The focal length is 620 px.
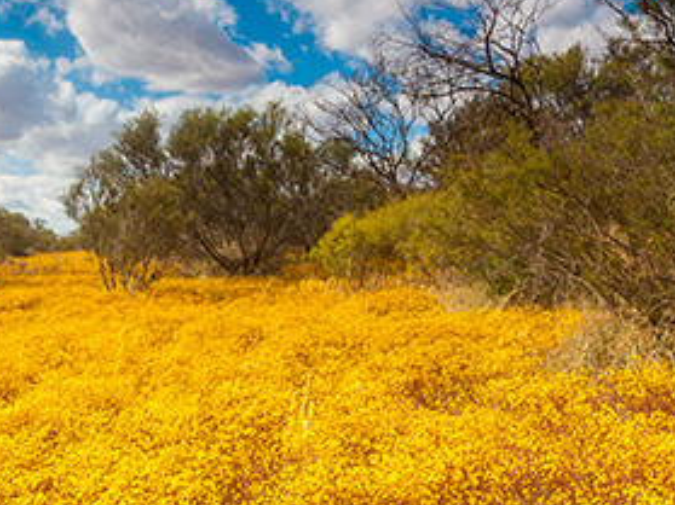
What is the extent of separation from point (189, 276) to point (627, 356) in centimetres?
1441

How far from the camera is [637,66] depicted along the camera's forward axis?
14.3 meters

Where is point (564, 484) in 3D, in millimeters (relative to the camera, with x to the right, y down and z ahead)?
(1417, 1429, 4281)

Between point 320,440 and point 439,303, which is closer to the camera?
point 320,440

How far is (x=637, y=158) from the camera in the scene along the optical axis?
753 centimetres

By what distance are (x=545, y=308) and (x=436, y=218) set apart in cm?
232

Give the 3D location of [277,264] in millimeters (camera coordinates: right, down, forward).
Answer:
(-1847, 279, 18660)

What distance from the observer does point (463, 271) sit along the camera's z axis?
1125 cm

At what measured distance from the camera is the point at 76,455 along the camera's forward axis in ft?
15.4

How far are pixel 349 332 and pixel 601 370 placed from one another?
3418mm

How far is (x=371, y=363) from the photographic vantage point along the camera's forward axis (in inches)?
281

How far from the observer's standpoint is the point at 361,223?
14013mm

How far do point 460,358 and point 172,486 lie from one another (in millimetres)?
3764

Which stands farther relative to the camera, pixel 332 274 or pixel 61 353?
pixel 332 274

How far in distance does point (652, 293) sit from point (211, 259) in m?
14.3

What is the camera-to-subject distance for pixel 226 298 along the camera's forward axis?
14.0 meters

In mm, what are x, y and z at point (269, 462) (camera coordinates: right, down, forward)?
(-500, 1462, 4669)

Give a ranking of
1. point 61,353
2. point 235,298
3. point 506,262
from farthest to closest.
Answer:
1. point 235,298
2. point 506,262
3. point 61,353

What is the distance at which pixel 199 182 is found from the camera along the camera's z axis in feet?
58.6

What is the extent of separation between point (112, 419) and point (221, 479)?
184cm

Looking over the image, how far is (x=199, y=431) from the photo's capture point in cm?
511

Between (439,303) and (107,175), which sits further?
(107,175)

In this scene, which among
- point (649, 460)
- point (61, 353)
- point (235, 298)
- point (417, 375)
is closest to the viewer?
point (649, 460)
